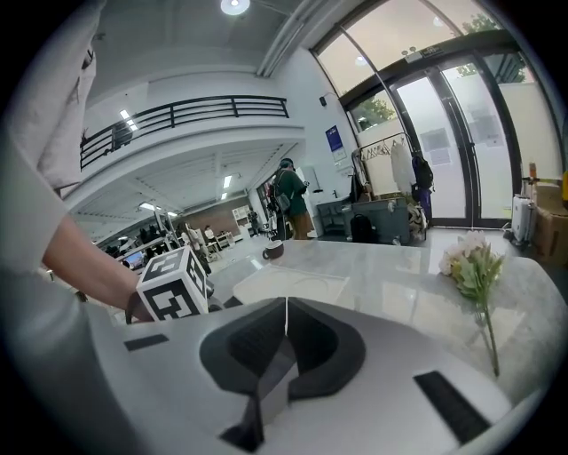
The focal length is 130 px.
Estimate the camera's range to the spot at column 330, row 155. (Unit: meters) 2.48
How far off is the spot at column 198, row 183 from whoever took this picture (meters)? 3.74
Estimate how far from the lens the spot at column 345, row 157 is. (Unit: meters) 2.23
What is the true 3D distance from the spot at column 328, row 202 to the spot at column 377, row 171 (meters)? 1.10
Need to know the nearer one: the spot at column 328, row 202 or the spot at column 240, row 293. spot at column 240, row 293
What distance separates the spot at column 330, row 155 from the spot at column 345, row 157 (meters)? 0.37
